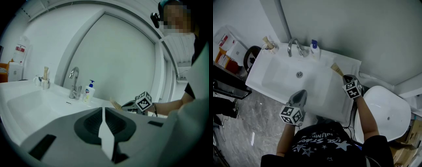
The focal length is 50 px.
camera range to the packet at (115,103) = 328 millimetres
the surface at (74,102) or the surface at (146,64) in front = the surface at (74,102)
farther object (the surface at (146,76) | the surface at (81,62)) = the surface at (146,76)
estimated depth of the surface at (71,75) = 236 millimetres
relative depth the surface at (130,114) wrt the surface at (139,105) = -145 millimetres
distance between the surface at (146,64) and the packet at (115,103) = 1028 millimetres
